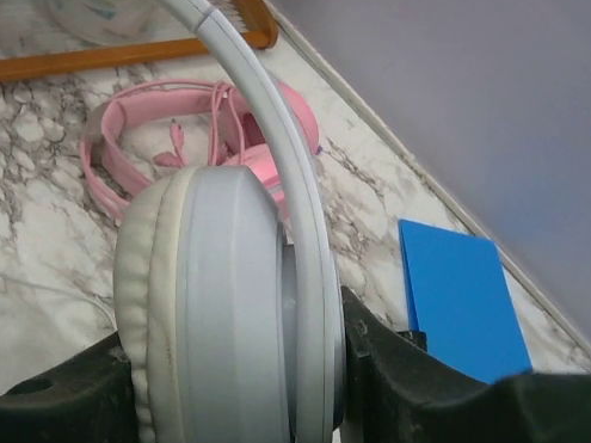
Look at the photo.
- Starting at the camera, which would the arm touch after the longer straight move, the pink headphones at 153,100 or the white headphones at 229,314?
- the pink headphones
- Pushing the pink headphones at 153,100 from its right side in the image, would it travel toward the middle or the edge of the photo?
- the edge
